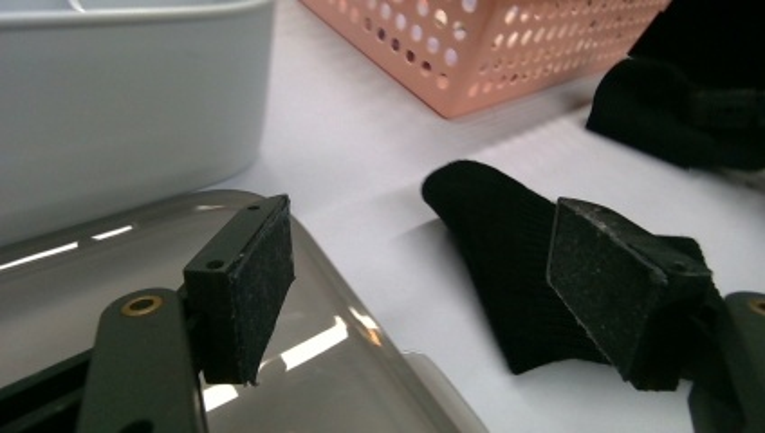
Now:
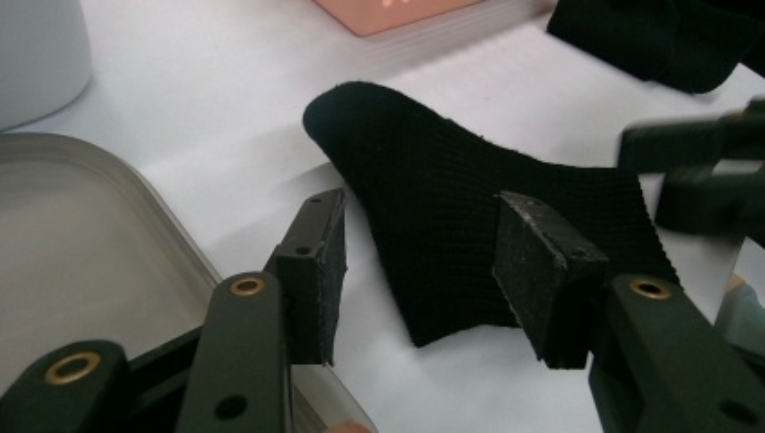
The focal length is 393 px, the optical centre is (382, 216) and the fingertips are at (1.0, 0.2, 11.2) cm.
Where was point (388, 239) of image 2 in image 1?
[490, 284]
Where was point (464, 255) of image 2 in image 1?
[553, 301]
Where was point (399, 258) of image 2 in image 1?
[498, 301]
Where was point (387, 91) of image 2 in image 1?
[487, 168]
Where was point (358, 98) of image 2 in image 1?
[466, 173]
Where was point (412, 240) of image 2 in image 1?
[509, 286]
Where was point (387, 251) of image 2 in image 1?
[487, 294]
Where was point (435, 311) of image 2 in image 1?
[532, 343]
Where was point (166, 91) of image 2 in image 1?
[307, 159]
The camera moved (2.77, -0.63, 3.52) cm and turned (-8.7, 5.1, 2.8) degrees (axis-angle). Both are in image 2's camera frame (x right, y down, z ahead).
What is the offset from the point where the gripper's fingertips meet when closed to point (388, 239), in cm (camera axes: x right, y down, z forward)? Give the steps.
Same point in image 1: (490, 284)
Lens distortion: small
Without the rotation = (490, 284) rotated by (8.7, -5.1, -2.8) degrees = (454, 219)
Parallax in x = 454 - 388 = 66 px
Pixels from centre = 454 - 382 = 72 px
Depth = (focal length * move right - pixels from centre * move ahead) / parallax = (393 * 2.77 - 72 * 3.52) / 66 = (1088.61 - 253.44) / 66 = 835.17 / 66 = 12.7 cm
Right of the camera = (x - centre x) * depth / focal length = (388 - 382) * 12.7 / 393 = 0.2 cm
Down from the camera = (y - centre y) * depth / focal length = (239 - 216) * 12.7 / 393 = 0.7 cm
Offset = (right, down, depth) - fingertips = (0.2, 0.7, 12.7) - (1.0, 0.2, 11.2) = (-0.8, 0.5, 1.5) cm
If I closed now, would that point be between the fingertips? maybe
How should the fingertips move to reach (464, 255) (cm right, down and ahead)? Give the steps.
Same point in image 1: (553, 301)
Lens distortion: small
Without the rotation = (553, 301) rotated by (8.7, -5.1, -2.8) degrees = (512, 231)
Parallax in x = 512 - 464 = 48 px
Pixels from centre = 512 - 382 = 130 px
Depth = (focal length * move right - pixels from centre * move ahead) / parallax = (393 * 2.77 - 130 * 3.52) / 48 = (1088.61 - 457.6) / 48 = 631.01 / 48 = 13.1 cm
Right of the camera = (x - centre x) * depth / focal length = (464 - 382) * 13.1 / 393 = 2.7 cm
Down from the camera = (y - centre y) * depth / focal length = (255 - 216) * 13.1 / 393 = 1.3 cm
Offset = (right, down, depth) - fingertips = (2.7, 1.3, 13.1) - (1.0, 0.2, 11.2) = (1.7, 1.1, 1.9) cm
If I closed now, would that point be between the fingertips? no
